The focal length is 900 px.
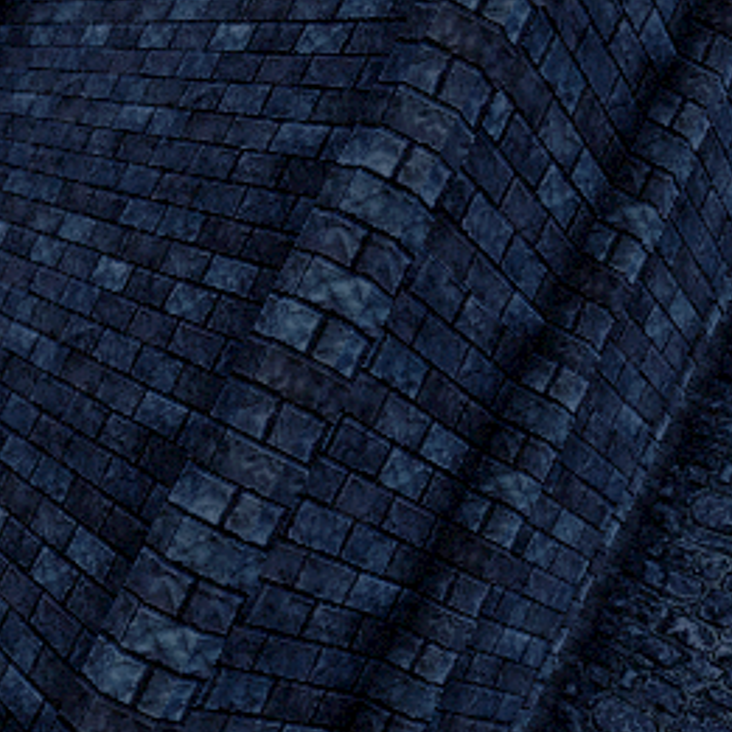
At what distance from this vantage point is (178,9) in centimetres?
560

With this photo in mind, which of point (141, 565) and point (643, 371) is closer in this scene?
point (141, 565)

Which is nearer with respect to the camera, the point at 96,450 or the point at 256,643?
the point at 256,643

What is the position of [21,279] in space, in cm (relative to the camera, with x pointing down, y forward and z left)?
(-53, 548, 217)

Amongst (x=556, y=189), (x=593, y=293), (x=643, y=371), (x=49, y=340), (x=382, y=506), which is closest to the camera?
(x=382, y=506)

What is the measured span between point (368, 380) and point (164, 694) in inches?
57.8

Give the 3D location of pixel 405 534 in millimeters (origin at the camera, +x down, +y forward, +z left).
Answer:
(792, 4142, -167)

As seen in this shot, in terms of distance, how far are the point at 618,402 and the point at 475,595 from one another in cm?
161

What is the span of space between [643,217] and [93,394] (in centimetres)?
293

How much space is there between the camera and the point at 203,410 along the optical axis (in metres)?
4.10

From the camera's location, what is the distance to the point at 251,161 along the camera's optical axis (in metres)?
4.61

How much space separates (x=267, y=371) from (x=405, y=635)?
5.41 feet

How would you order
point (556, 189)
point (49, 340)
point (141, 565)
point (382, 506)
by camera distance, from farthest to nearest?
point (49, 340), point (556, 189), point (382, 506), point (141, 565)

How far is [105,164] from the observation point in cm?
541

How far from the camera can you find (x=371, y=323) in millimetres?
3589

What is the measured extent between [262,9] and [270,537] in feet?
10.1

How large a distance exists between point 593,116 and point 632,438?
6.97 ft

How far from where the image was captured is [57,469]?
4542mm

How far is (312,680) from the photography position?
3.93 meters

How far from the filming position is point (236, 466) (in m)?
3.40

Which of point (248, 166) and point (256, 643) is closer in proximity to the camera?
point (256, 643)

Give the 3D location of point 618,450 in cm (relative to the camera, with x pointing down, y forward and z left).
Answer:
(53, 550, -149)

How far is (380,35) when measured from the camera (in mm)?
4408
